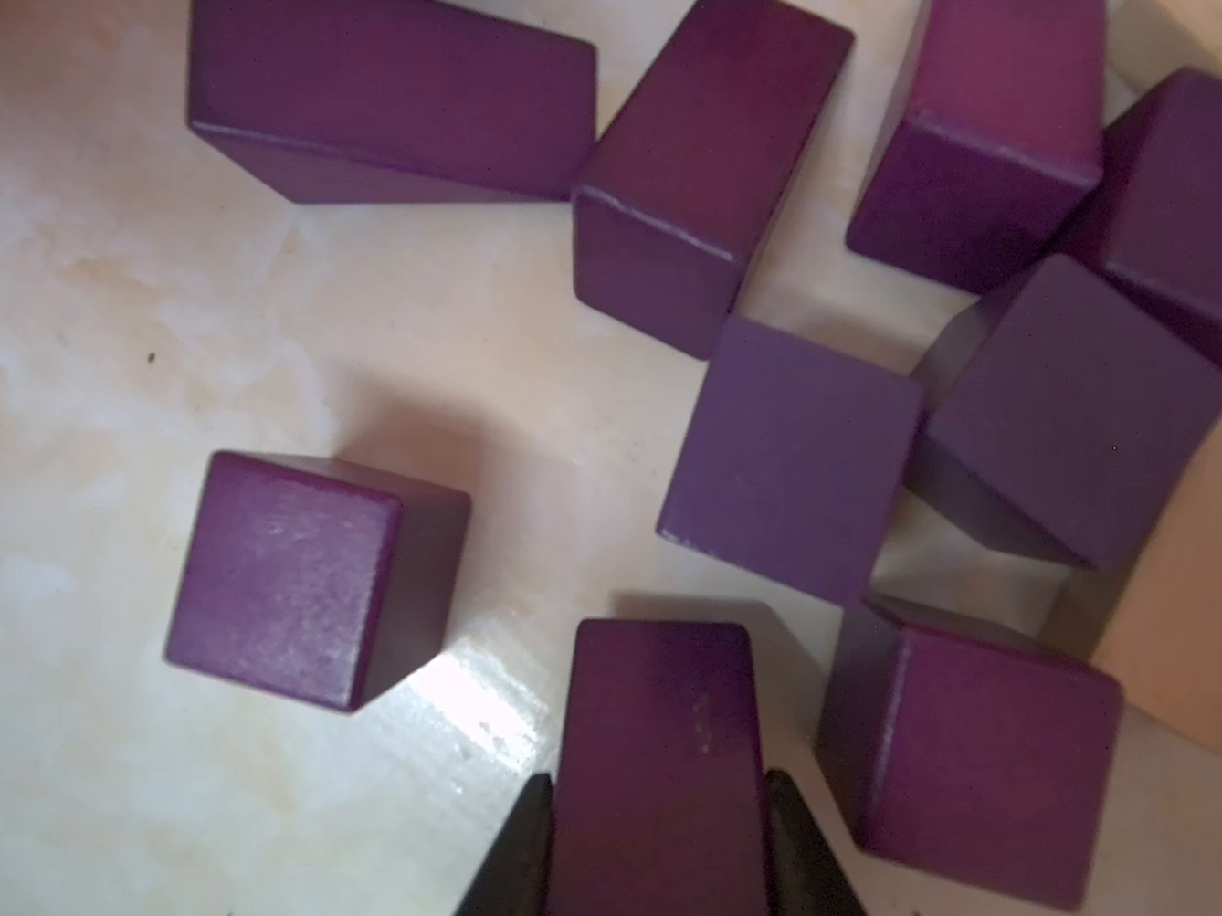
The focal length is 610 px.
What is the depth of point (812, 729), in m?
0.110
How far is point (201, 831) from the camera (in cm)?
11.4
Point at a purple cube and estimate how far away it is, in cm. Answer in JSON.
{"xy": [685, 180], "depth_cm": 9.6}
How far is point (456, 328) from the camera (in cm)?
11.7
